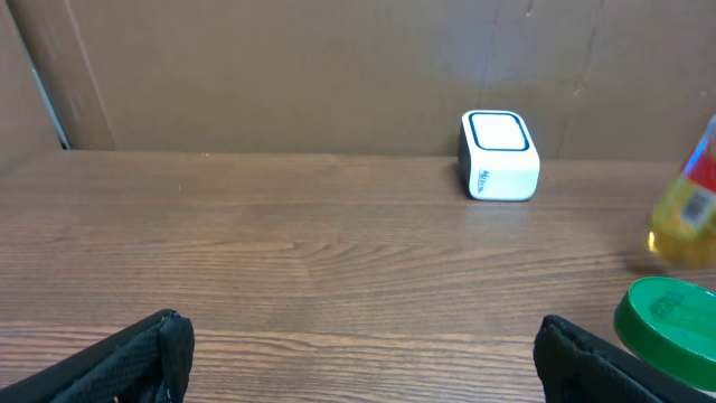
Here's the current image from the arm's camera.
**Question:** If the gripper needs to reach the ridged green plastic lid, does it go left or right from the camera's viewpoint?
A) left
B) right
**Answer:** B

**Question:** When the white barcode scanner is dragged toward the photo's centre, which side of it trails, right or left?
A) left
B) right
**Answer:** B

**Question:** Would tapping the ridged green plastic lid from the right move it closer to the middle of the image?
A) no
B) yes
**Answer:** B

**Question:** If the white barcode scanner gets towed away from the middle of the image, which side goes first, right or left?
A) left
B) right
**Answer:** B

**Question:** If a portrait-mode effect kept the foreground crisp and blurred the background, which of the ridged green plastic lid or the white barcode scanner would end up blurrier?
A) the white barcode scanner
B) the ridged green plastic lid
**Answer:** A

